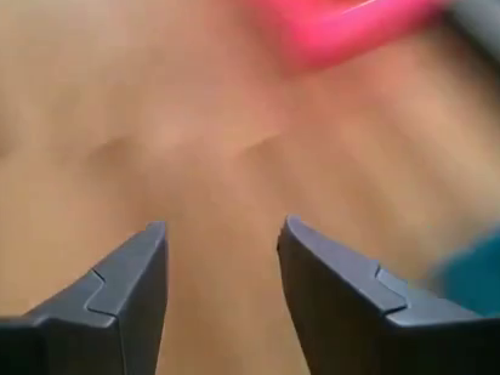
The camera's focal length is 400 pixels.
How far are the fingers' ends from the pink basket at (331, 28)? No need to be exact.
Answer:
0.18 m.
